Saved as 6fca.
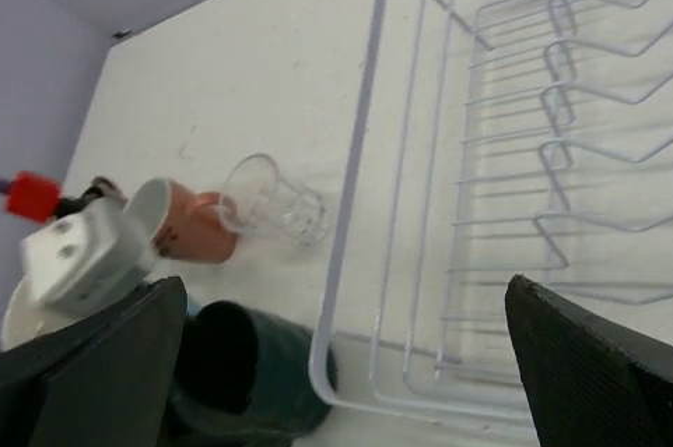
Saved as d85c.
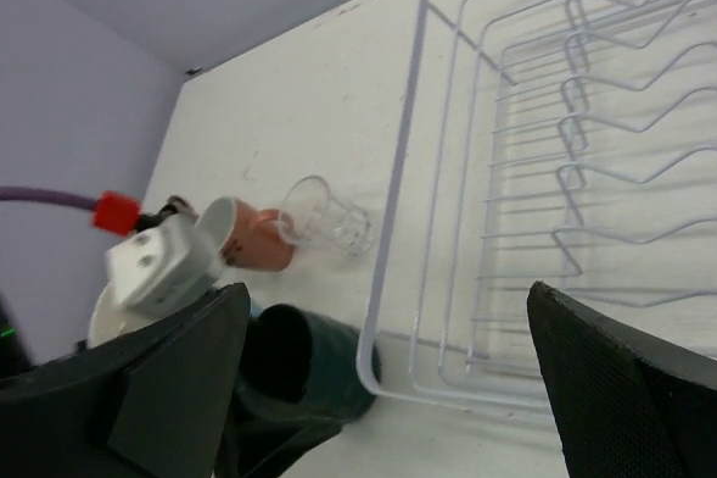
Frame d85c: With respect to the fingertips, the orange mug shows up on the left side of the frame.
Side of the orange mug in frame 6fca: left.
